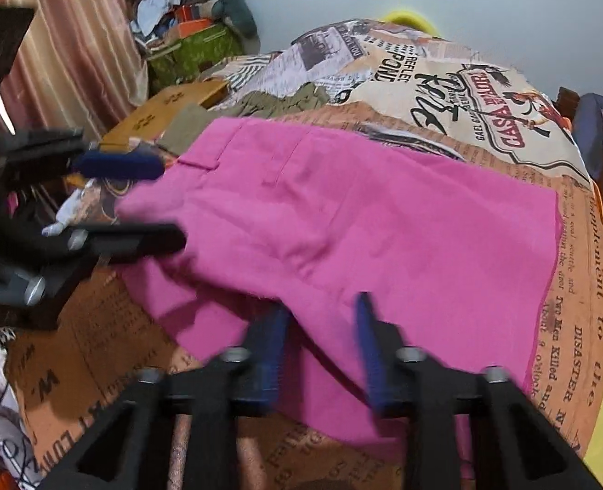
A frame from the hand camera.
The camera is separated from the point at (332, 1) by 1.067 m.
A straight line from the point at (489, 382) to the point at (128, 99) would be 1.932 m long.
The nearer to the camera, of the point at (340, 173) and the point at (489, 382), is the point at (489, 382).
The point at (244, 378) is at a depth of 0.074 m.
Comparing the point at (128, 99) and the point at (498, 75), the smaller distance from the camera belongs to the point at (498, 75).
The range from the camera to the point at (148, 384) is 0.065 m.
